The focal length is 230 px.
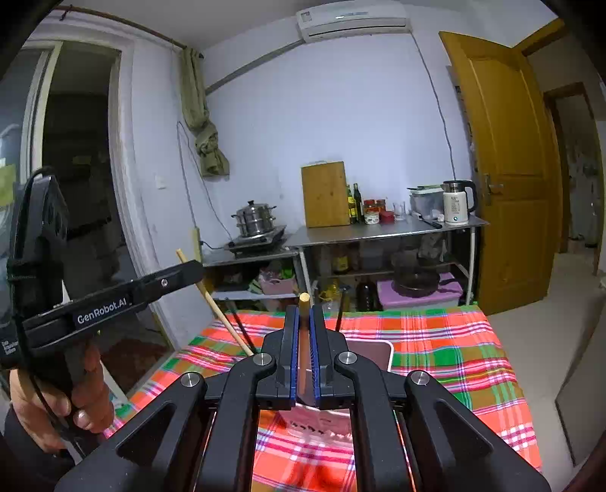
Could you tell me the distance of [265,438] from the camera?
0.271m

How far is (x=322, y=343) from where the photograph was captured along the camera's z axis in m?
0.087

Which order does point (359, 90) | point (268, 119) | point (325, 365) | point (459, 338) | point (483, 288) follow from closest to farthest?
point (325, 365), point (459, 338), point (483, 288), point (359, 90), point (268, 119)

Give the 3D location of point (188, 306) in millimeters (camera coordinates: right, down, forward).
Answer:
(-749, 347, 1388)

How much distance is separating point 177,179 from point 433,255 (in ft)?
5.863

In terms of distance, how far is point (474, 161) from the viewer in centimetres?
120.2

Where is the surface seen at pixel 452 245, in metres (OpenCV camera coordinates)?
(1.082, -0.063, 1.423)

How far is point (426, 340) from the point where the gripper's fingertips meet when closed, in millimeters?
407

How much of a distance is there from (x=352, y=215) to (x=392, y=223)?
29.5cm

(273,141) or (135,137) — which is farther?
(273,141)

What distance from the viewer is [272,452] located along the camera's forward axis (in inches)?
9.68

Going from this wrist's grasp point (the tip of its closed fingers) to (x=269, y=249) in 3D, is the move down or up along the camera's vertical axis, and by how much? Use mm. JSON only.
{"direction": "up", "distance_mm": 64}

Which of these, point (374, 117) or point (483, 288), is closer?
point (483, 288)

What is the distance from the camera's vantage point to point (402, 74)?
3.863 ft

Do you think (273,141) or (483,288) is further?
(273,141)

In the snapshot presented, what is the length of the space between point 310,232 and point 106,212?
8.793 feet

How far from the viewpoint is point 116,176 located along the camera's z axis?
101.9 centimetres

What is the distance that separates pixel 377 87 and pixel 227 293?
70.69 inches

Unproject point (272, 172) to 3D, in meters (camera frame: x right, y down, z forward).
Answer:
(-0.216, -0.605, 1.644)

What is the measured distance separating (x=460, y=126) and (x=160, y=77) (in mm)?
2156

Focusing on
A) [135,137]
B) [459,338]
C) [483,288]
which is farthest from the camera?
[483,288]

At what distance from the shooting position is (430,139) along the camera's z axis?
130.4 cm

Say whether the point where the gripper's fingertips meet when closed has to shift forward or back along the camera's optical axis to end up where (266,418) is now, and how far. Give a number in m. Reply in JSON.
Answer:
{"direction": "forward", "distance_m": 0.181}

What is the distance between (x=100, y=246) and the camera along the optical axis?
7.326 ft

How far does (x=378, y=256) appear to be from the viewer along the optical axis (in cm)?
151.9

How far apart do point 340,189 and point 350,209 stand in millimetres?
151

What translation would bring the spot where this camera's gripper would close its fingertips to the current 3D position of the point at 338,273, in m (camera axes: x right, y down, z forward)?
(0.254, 0.097, 1.481)
